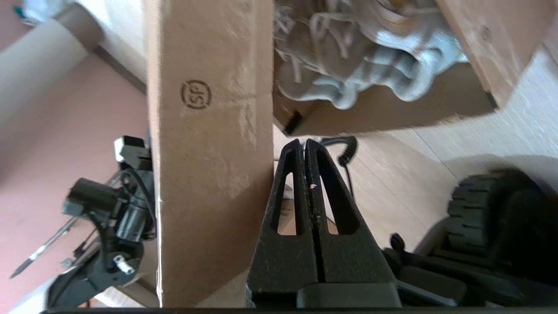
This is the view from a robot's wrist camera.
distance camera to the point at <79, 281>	47.3 cm
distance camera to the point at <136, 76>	122.9 cm
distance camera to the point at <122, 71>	120.9 cm
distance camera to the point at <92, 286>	47.5 cm
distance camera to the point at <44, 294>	47.0 cm
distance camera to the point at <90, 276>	46.8 cm
